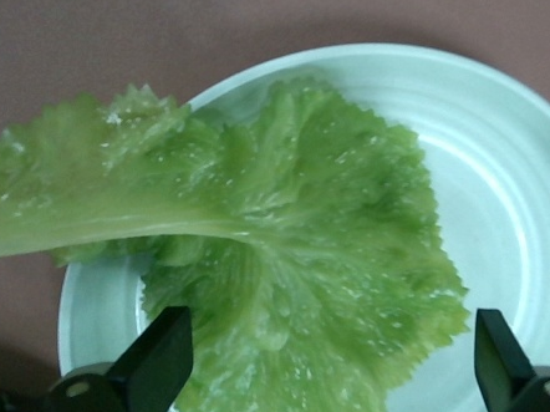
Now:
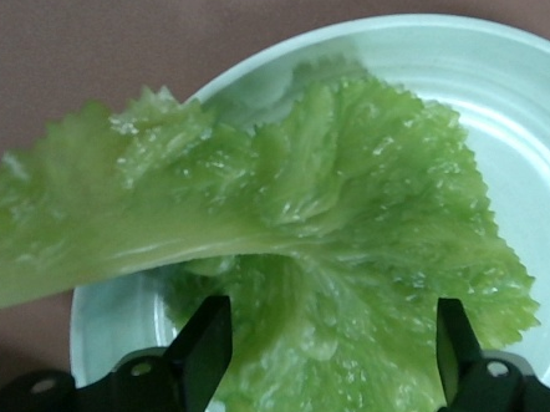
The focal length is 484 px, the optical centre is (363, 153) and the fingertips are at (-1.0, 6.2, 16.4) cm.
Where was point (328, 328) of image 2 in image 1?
[282, 318]
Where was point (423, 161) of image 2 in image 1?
[382, 174]
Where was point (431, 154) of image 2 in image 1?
[390, 169]
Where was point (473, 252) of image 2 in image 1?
[417, 260]
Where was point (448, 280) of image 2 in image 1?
[392, 284]
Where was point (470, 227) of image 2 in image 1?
[418, 238]
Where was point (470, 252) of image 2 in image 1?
[415, 260]
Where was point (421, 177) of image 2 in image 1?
[378, 188]
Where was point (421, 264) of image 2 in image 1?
[369, 267]
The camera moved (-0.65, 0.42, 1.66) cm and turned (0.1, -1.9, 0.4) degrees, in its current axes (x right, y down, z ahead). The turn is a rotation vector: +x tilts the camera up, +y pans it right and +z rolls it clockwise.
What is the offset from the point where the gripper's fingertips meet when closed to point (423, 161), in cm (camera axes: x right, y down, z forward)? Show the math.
Match in image 1: (382, 174)
Lens distortion: small
With the camera's turn undone = (382, 174) rotated by (-0.1, 1.9, -0.4) degrees = (398, 175)
Parallax in x = 398 − 423 = -25 px
Pixels from centre = 398 − 363 = 35 px
Depth = (focal length × move right − pixels from centre × move ahead) / parallax = (484 × (-0.65) − 35 × 1.66) / (-25) = (-314.6 − 58.1) / (-25) = -372.7 / (-25) = 14.9 cm
Right of the camera = (x − centre x) × depth / focal length = (423 − 363) × 14.9 / 484 = 1.8 cm
Down from the camera = (y − centre y) × depth / focal length = (161 − 153) × 14.9 / 484 = 0.2 cm
From the fingertips = (right, down, depth) − fingertips = (1.8, 0.2, 14.9) − (-1.0, 6.2, 16.4) = (2.8, -6.0, -1.5) cm
Between the fingers? no
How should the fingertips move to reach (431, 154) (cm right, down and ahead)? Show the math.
Match in image 1: (390, 169)
Lens distortion: small
With the camera's turn undone = (390, 169) rotated by (-0.1, 1.9, -0.4) degrees = (406, 170)
Parallax in x = 406 − 431 = -25 px
Pixels from centre = 406 − 363 = 43 px
Depth = (focal length × move right − pixels from centre × move ahead) / parallax = (484 × (-0.65) − 43 × 1.66) / (-25) = (-314.6 − 71.38) / (-25) = -385.98 / (-25) = 15.4 cm
Right of the camera = (x − centre x) × depth / focal length = (431 − 363) × 15.4 / 484 = 2.2 cm
Down from the camera = (y − centre y) × depth / focal length = (154 − 153) × 15.4 / 484 = 0.0 cm
From the fingertips = (right, down, depth) − fingertips = (2.2, 0.0, 15.4) − (-1.0, 6.2, 16.4) = (3.2, -6.2, -1.0) cm
Between the fingers? no
